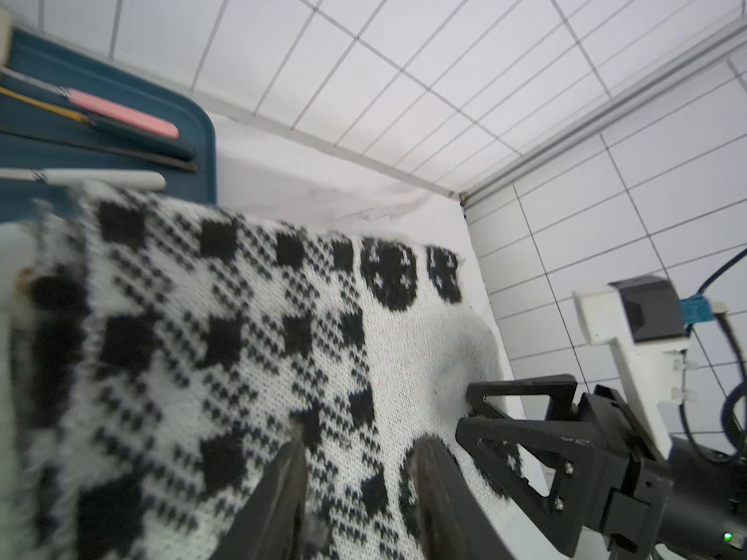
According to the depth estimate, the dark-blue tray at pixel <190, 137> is 359 millimeters from the camera.
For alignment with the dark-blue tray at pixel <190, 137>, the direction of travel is left.
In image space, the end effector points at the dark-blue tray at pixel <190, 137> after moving up.
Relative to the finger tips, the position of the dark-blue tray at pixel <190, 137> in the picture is higher.
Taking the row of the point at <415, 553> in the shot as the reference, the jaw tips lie above it.
